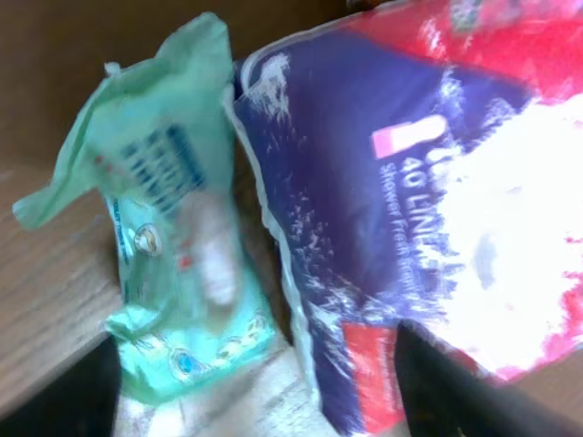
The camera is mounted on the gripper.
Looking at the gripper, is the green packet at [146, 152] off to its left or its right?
left
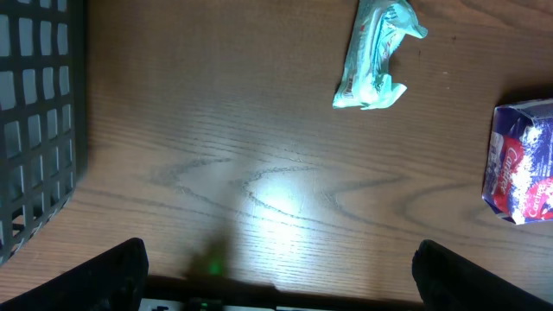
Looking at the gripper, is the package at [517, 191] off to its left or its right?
right
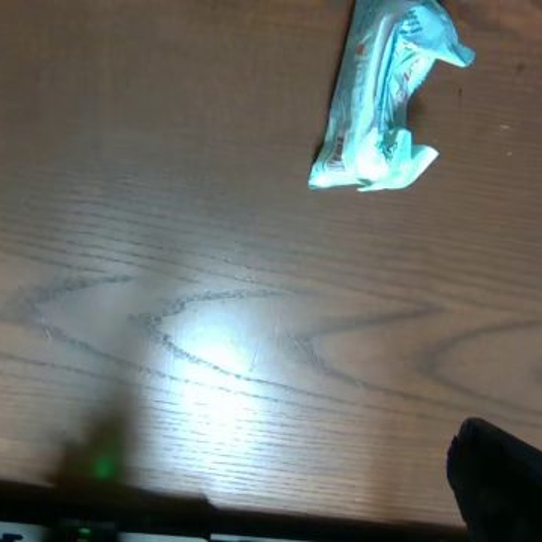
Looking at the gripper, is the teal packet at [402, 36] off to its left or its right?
right
